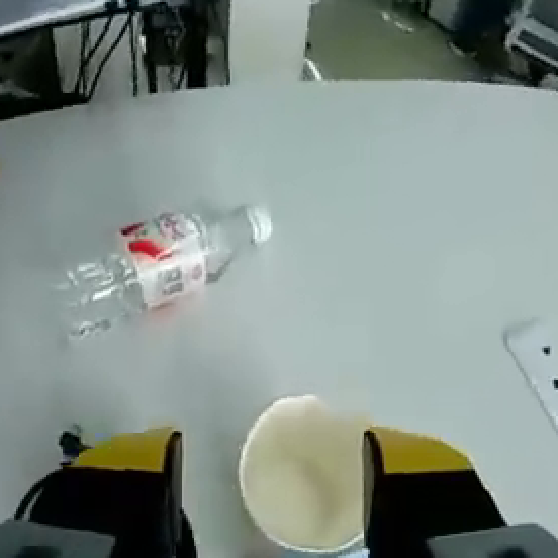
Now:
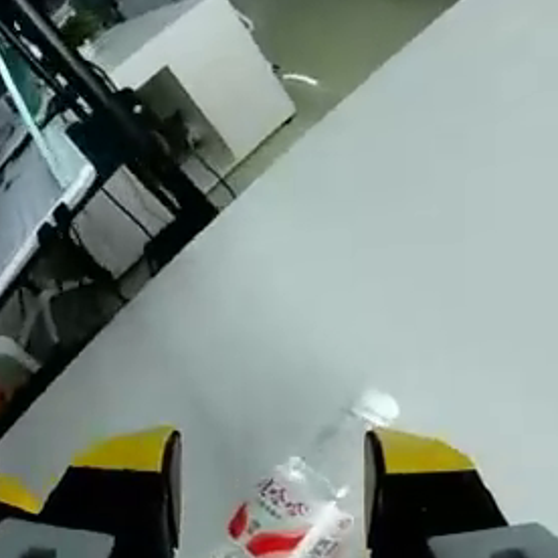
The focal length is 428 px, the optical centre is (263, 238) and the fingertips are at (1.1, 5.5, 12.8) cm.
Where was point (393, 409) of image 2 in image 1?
[268, 231]
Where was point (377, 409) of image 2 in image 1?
[260, 222]
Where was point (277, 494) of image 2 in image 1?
[171, 223]
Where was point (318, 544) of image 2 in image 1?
[174, 271]
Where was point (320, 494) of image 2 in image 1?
[199, 242]
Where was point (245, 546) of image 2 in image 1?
[128, 244]
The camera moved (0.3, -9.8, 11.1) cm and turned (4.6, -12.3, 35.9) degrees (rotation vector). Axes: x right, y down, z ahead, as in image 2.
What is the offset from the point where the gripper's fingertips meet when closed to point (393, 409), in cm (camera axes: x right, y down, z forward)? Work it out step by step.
In image 1: (268, 231)
Lens distortion: too large to triangulate
Depth ≈ 21.5 cm
Right of the camera ≈ 7.2 cm
Down from the camera ≈ 9.4 cm
Offset = (right, down, depth) - fingertips = (7.2, 9.4, 21.5) - (1.1, 5.5, 12.8) = (6.1, 3.9, 8.7) cm
Between the fingers? no
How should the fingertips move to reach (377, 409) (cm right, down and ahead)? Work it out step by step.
In image 1: (260, 222)
Lens distortion: too large to triangulate
Depth ≈ 21.2 cm
Right of the camera ≈ 6.1 cm
Down from the camera ≈ 9.2 cm
Offset = (right, down, depth) - fingertips = (6.1, 9.2, 21.2) - (1.1, 5.5, 12.8) = (5.0, 3.7, 8.4) cm
Between the fingers? no
